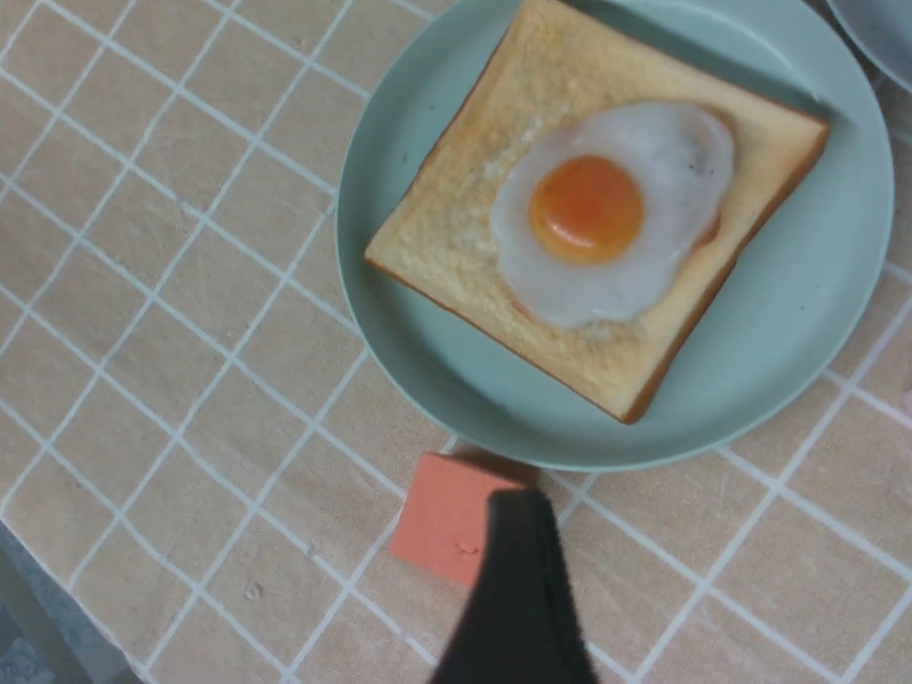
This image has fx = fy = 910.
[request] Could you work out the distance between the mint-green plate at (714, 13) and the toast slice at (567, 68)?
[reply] Around 60 millimeters, point to point.
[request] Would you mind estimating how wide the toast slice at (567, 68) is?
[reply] I'd say 108 millimeters.
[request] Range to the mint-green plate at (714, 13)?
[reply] Depth: 322 millimeters.
